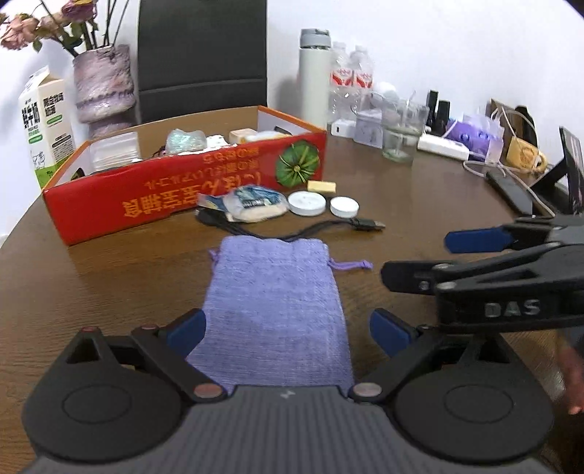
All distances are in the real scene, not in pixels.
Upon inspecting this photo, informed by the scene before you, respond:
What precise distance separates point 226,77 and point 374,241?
41.9cm

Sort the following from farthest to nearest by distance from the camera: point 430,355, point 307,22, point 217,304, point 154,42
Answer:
point 307,22, point 154,42, point 217,304, point 430,355

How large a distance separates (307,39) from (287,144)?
0.311 metres

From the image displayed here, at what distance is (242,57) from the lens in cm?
42.4

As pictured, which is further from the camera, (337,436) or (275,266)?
(275,266)

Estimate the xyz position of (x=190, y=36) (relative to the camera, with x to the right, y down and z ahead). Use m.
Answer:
(-0.182, -0.383, 0.372)

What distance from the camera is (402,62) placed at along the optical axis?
2.024 feet

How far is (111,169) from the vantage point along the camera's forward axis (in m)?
0.214

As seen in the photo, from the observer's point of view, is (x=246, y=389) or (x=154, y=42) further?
(x=154, y=42)

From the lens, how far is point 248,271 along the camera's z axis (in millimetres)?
203

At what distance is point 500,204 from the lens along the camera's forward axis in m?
0.341

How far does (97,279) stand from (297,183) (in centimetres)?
24.2

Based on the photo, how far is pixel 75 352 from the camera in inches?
2.58

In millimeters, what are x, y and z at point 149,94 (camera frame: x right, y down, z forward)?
(-261, -278, 406)

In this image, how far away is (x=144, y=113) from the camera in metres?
0.421

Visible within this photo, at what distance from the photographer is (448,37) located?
1.909 ft

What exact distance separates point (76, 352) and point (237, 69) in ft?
1.718

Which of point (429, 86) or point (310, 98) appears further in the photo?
point (429, 86)

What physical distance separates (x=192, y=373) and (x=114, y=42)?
1.851 feet

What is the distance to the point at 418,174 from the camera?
40.0 centimetres

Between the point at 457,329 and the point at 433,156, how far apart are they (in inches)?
20.47

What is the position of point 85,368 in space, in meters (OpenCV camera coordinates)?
(-0.057, 0.035, 0.055)

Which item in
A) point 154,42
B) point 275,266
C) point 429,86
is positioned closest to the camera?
point 275,266
